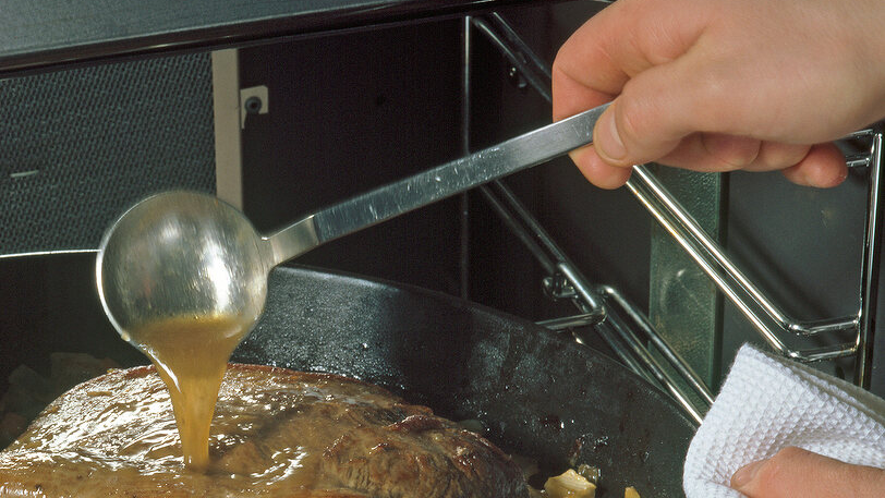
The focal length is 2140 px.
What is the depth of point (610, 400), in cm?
104.0
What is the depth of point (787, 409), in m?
0.818
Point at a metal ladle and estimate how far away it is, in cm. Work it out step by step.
Position in the image: (240, 260)
Endpoints: (100, 293), (593, 131)
Apparent span = sqrt((593 - 100)^2 + (293 - 131)^2) = 519 px
True span: about 23.2 cm
Distance = focal length * true span / apparent span = 2140 * 23.2 / 519 = 95.7 cm
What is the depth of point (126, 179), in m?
1.143
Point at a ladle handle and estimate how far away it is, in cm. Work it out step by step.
Position in the image: (436, 185)
Endpoints: (270, 247), (608, 104)
Apparent span = sqrt((608 - 270)^2 + (247 - 104)^2) = 367 px
True span: about 15.0 cm
Distance = focal length * true span / apparent span = 2140 * 15.0 / 367 = 87.5 cm
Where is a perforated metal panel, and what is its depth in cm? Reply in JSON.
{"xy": [4, 165], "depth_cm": 112.0}
